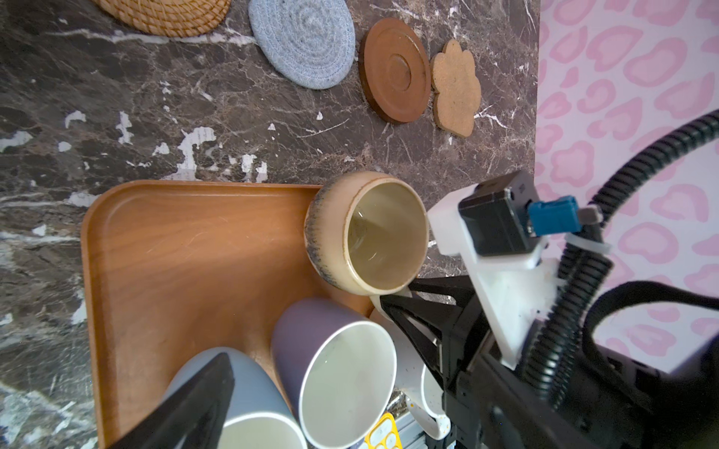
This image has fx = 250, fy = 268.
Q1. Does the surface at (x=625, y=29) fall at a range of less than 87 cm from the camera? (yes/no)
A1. yes

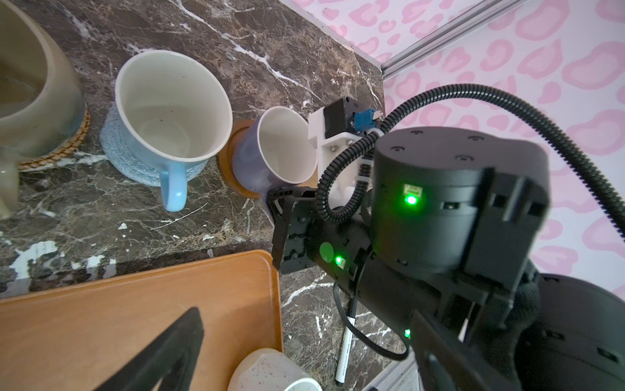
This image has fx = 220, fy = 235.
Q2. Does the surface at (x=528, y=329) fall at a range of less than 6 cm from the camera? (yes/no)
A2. no

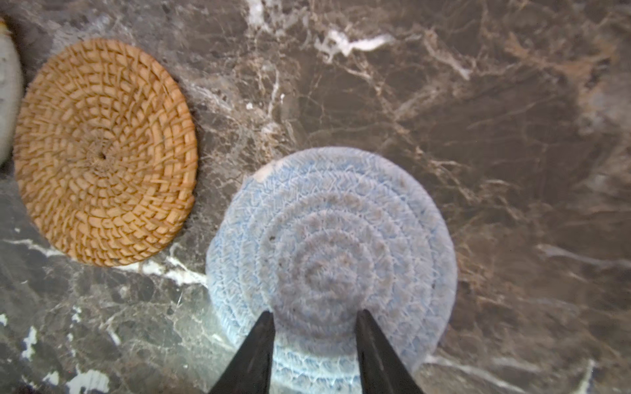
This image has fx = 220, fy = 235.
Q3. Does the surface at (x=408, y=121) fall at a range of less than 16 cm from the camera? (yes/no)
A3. yes

